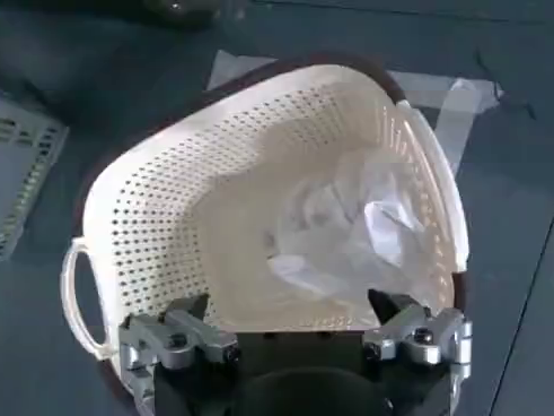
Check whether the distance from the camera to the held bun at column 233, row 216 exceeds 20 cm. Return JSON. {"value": null}
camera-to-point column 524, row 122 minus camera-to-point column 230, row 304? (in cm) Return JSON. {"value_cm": -10.3}
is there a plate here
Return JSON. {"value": false}
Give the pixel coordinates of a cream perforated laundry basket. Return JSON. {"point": [184, 181]}
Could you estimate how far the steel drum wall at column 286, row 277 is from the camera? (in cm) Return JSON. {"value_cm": null}
